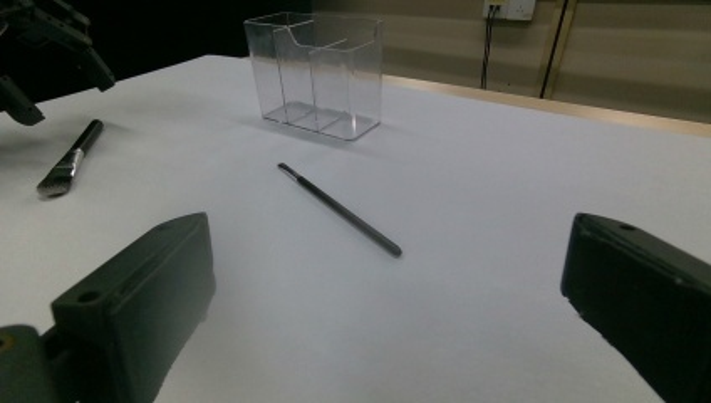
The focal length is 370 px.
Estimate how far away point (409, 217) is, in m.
0.254
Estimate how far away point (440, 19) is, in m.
1.424
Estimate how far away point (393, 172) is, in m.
0.305
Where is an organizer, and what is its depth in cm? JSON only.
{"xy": [314, 51], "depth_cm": 31.8}
